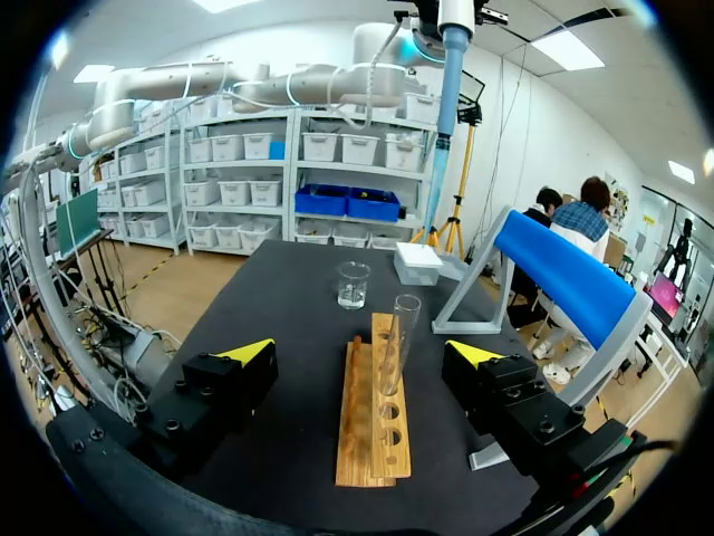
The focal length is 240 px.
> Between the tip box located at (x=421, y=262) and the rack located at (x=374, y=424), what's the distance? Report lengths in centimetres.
Around 44.1 centimetres.
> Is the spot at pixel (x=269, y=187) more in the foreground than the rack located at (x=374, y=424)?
Nope.
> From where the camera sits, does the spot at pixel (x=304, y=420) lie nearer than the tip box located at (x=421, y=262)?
Yep.
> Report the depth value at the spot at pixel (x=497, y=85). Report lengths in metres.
That's 1.737 metres.
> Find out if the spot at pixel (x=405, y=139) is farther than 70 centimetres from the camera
Yep.
